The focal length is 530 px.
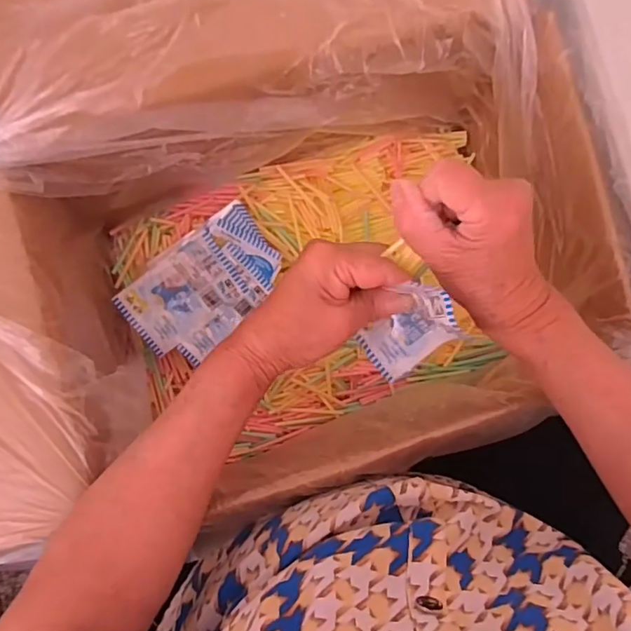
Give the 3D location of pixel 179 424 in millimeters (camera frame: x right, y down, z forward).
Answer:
(-83, 69, 318)

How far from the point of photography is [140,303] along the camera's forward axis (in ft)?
1.554

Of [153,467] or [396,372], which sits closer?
[153,467]

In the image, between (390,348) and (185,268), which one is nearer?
(390,348)

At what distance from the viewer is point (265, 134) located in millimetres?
408

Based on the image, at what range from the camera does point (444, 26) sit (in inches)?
14.23

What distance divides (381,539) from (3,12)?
1.397 feet

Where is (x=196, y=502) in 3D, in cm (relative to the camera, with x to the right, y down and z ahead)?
(-7.3, 11.7, 31.4)

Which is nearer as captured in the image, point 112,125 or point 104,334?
point 112,125

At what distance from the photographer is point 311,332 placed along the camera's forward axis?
330 mm

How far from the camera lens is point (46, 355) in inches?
13.15

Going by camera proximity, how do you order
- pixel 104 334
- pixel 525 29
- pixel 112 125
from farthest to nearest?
pixel 104 334 > pixel 525 29 > pixel 112 125

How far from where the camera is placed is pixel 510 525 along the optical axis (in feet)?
1.088

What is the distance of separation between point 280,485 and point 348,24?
29.8cm

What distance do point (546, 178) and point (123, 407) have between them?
36.6cm

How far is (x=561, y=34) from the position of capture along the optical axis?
0.392 m

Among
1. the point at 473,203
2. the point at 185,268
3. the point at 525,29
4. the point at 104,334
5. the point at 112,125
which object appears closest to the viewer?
the point at 473,203

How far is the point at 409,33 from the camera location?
36.5 cm

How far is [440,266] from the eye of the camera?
0.325 m

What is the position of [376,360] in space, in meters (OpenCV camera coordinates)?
(0.045, 0.036, 0.386)

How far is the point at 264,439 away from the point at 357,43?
336 millimetres

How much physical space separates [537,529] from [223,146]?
35.3 centimetres

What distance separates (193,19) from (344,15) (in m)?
0.091
